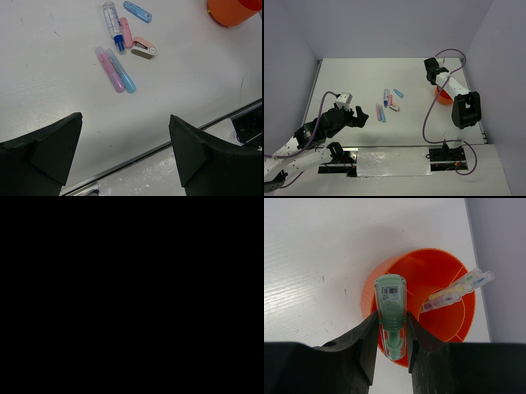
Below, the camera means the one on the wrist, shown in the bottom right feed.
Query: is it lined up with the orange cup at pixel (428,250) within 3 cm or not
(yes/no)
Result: no
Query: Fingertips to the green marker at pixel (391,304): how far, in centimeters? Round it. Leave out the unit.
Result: 2
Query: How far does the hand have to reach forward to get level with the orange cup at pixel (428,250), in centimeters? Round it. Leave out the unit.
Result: 8
